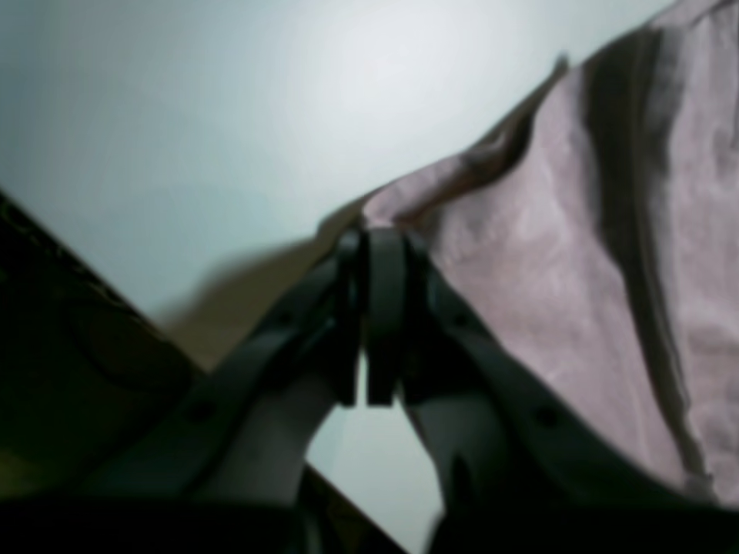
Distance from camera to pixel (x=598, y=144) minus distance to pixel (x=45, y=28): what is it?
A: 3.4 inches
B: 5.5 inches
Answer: A
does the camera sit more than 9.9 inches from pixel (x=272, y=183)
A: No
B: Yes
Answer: A
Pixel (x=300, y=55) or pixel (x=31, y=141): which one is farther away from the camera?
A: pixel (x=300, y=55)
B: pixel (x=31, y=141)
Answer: A
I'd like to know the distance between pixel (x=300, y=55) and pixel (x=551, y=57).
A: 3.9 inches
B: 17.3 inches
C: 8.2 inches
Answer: A
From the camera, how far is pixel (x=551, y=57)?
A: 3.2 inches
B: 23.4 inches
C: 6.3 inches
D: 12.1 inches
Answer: C
